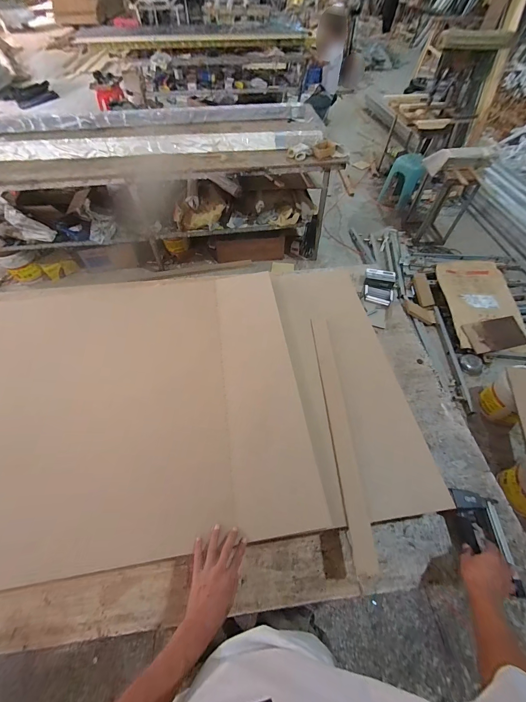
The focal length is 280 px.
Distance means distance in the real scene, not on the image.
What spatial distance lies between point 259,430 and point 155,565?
1.333 feet

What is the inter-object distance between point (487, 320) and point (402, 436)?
85.81 inches

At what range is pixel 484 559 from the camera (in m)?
0.59

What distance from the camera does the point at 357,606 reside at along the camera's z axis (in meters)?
1.25

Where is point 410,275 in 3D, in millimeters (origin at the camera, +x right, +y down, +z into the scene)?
(1285, -660, 2418)

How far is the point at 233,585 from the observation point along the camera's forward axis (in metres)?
0.54

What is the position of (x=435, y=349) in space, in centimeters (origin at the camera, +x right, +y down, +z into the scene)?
(132.4, -1.2, 212.3)

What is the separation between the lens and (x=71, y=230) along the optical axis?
6.924 feet

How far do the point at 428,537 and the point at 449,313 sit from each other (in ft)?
6.58

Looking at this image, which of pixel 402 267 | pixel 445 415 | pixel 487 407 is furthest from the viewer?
pixel 402 267

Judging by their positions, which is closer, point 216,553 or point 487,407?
point 216,553

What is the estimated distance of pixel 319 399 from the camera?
0.79m

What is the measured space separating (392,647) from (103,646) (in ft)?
4.07

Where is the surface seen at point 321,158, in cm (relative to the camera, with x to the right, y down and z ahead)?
(42.2, -138.2, 199.6)

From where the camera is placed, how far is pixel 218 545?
1.910 ft

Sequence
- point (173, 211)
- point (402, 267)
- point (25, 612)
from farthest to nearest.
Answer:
point (402, 267), point (173, 211), point (25, 612)

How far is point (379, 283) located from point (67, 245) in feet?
7.53

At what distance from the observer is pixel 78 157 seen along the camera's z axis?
1976 mm

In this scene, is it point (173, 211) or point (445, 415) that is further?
point (173, 211)

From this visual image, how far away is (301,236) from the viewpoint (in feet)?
8.85

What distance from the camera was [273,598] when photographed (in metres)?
0.62

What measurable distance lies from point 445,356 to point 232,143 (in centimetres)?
223.2

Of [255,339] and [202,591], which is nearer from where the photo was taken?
[202,591]
